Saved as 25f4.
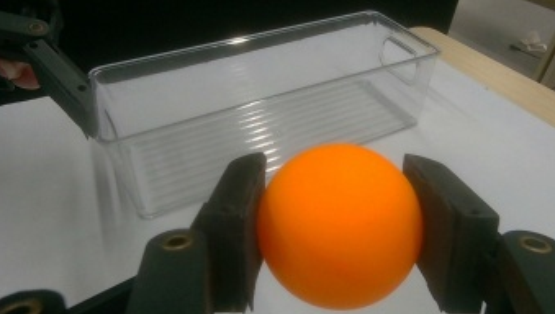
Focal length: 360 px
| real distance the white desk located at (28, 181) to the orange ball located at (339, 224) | 30 cm. |
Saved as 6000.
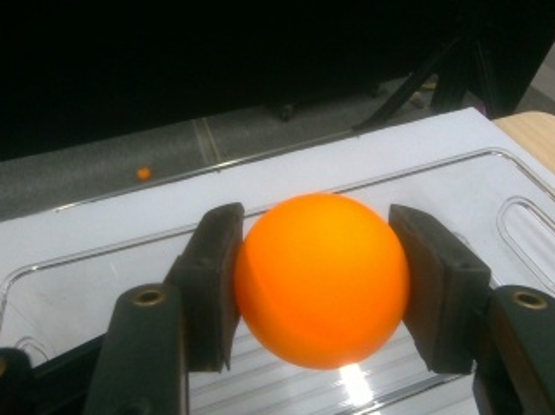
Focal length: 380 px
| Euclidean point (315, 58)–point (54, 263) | 121 cm. |
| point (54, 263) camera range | 17 cm. |
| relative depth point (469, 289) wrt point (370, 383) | -13 cm. |
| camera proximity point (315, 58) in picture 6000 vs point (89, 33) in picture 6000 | Point (89, 33) in picture 6000. |
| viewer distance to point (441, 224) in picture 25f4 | 7 cm. |
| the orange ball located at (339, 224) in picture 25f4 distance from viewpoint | 7 cm. |
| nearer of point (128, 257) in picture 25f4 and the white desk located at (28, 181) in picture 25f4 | Point (128, 257) in picture 25f4. |
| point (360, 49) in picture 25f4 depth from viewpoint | 36 cm. |
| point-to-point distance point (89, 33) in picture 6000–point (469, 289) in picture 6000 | 116 cm. |
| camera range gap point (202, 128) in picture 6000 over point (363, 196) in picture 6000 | 120 cm. |
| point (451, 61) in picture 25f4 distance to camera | 45 cm. |
